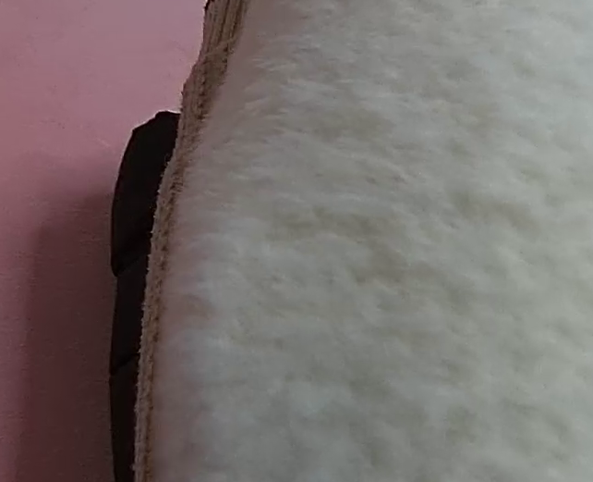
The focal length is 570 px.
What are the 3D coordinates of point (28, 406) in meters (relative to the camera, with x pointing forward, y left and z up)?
(0.317, 0.173, -0.094)

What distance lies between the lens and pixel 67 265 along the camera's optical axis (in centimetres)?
36.7

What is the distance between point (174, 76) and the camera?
0.47 m

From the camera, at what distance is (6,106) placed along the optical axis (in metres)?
0.41

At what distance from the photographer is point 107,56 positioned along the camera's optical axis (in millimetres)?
464

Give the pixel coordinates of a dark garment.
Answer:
[131, 263]

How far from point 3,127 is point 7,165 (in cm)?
3.7

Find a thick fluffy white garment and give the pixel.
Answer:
(446, 263)

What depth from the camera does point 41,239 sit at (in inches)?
14.62

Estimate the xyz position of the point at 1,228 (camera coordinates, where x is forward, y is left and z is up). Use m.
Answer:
(0.366, 0.213, 0.014)

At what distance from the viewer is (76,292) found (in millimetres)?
360

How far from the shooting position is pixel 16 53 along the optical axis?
0.44 metres

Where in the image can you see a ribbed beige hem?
(186,150)

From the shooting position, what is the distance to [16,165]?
15.40 inches
